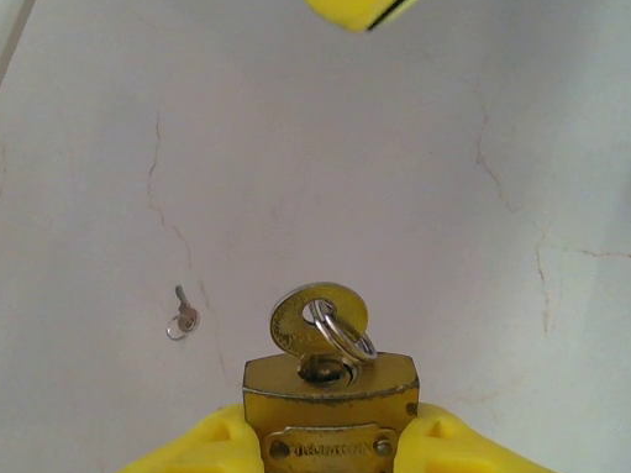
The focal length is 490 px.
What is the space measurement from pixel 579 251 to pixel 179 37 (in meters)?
0.295

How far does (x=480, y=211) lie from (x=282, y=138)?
4.81 inches

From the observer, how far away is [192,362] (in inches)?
10.61

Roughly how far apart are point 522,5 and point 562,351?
0.542ft

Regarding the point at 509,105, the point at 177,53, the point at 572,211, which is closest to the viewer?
the point at 572,211

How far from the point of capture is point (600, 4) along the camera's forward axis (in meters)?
0.221

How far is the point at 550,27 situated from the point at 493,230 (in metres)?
0.101

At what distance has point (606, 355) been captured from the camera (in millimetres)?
182

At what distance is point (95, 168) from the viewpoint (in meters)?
0.355

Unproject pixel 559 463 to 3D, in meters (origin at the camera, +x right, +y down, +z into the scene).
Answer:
(0.093, 0.087, 0.178)

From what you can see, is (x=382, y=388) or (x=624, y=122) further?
(x=624, y=122)

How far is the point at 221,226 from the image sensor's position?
0.939 ft

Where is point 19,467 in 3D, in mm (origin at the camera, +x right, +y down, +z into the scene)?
(-193, 151, 310)

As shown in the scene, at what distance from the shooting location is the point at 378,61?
26.7 centimetres

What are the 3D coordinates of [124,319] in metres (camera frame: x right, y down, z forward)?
(-0.119, 0.052, 0.302)

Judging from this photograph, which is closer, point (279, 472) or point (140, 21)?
point (279, 472)

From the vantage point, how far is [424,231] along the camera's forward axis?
9.02 inches

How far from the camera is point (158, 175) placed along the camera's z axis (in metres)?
0.322

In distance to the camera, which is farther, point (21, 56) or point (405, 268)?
point (21, 56)

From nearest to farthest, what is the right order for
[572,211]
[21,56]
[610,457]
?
[610,457] → [572,211] → [21,56]

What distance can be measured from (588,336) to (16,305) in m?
0.368

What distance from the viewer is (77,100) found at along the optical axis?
15.26 inches

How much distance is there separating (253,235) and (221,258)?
2.4 centimetres
